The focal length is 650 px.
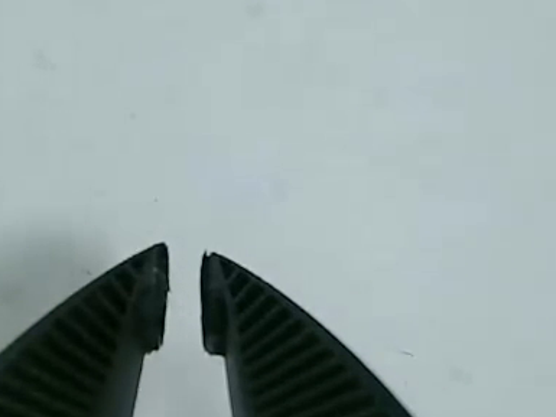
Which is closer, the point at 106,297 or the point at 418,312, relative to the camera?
the point at 106,297

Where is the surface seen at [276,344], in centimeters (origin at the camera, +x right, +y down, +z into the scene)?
(0.0, 2.2, 10.7)

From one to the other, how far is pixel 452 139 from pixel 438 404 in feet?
0.291

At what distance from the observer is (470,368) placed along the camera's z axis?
215 millimetres

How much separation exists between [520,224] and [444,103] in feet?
0.163

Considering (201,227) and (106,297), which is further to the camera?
(201,227)

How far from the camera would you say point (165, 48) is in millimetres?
199

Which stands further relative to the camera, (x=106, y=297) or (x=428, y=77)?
(x=428, y=77)

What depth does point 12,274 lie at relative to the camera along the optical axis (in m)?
0.177

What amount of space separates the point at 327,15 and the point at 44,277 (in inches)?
5.00

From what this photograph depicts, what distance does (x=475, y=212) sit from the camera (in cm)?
22.8

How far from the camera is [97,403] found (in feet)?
0.309

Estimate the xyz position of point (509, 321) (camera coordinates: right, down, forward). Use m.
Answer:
(0.076, 0.037, 0.224)

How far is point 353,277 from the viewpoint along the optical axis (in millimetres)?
208

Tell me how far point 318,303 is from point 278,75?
7.4 cm

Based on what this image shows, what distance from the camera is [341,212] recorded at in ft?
0.693

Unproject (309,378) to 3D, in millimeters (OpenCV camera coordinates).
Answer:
(5, 26, 100)

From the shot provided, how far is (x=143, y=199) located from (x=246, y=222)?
3.2 cm

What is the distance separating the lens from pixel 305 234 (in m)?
0.206

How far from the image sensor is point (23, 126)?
7.14 inches

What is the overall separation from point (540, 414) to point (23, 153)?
7.18 inches
